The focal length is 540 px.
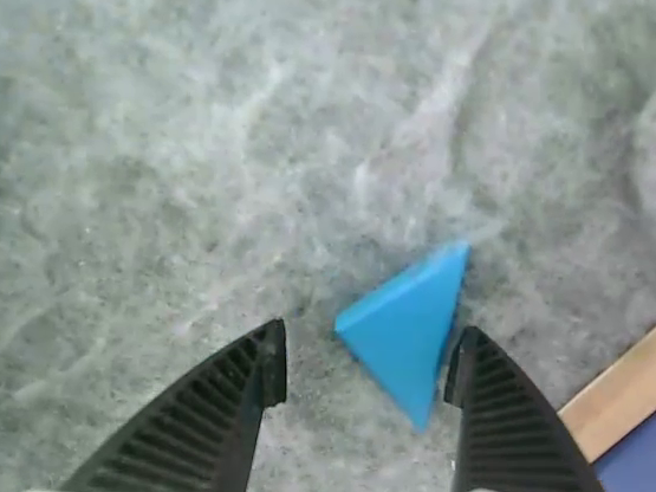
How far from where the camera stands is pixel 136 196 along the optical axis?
0.12m

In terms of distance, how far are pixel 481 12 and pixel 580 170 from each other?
3.9cm

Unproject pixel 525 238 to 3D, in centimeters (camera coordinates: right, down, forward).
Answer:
(4.4, -0.2, 12.1)

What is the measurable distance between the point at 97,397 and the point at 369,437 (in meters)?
0.07

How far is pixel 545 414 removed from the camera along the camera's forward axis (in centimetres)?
9.6

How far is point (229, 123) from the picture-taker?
0.11 m

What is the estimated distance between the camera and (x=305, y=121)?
0.11 metres

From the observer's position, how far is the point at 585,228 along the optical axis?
12.0 centimetres

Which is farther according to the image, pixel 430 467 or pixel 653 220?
pixel 430 467

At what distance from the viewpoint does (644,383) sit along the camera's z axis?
4.87 inches

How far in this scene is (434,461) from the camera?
14.1 centimetres

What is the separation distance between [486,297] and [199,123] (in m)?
0.07

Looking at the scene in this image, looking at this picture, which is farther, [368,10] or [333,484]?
[333,484]

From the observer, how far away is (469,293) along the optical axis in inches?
4.92

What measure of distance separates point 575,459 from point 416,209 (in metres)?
0.06

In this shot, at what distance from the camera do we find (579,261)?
123 mm

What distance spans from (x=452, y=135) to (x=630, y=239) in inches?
1.83

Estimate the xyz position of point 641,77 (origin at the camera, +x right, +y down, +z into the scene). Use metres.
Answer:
(0.063, -0.034, 0.110)

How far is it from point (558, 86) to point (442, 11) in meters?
0.03

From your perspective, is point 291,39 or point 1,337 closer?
point 291,39

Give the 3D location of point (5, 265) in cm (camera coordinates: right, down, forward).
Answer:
(-7.5, 0.5, 12.4)
